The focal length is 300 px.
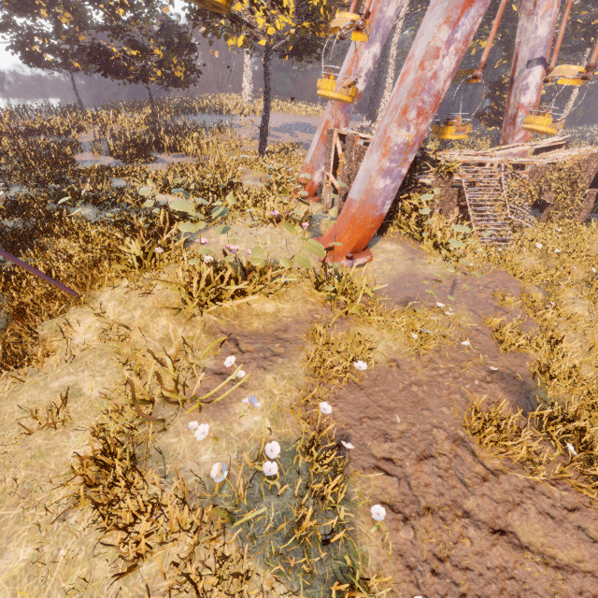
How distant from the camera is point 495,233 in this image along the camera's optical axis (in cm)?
1283

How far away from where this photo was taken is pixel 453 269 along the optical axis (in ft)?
32.5

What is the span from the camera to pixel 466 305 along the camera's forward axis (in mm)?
9273

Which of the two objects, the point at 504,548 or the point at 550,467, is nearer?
the point at 504,548

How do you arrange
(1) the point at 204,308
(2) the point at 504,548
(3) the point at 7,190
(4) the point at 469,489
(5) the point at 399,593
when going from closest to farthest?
(5) the point at 399,593, (2) the point at 504,548, (4) the point at 469,489, (1) the point at 204,308, (3) the point at 7,190

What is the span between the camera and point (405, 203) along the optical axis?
13.1 metres

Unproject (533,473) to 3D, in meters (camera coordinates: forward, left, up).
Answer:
(4.84, -3.79, -2.82)

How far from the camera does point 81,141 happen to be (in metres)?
26.4

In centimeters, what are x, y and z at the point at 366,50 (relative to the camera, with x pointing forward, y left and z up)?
(1453, -329, 1206)

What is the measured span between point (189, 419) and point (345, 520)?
9.33ft

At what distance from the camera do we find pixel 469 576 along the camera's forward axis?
12.4 feet

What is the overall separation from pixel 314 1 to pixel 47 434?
22223 millimetres

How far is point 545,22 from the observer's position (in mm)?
15242

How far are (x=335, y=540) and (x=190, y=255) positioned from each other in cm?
823

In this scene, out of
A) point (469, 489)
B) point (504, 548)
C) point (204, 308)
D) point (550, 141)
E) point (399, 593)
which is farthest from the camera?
point (550, 141)

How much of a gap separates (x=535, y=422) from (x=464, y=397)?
1.23m

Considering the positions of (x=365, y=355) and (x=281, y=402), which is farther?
(x=365, y=355)

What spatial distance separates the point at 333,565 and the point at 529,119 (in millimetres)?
20049

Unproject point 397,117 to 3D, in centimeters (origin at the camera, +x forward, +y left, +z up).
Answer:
(966, -319, 587)

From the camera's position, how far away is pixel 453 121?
14.8m

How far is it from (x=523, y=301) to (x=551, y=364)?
398 centimetres

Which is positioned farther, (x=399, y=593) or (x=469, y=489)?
(x=469, y=489)

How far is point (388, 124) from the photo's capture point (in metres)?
10.0
